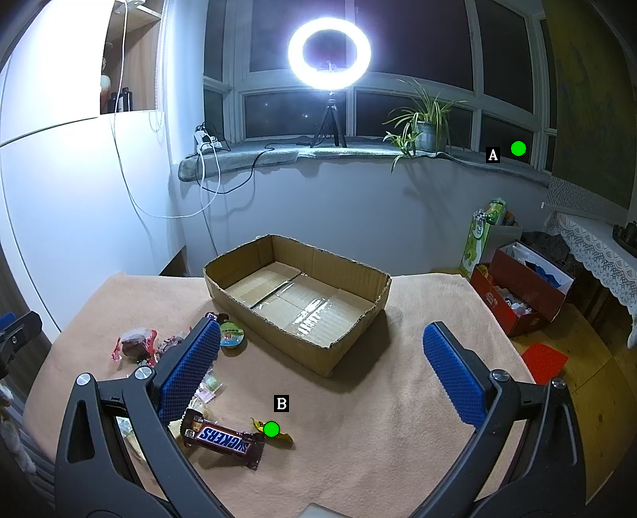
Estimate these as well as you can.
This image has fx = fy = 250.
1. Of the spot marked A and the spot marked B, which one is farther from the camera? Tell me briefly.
It would be the spot marked A.
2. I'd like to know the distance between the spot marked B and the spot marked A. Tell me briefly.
Straight line: 216.2cm.
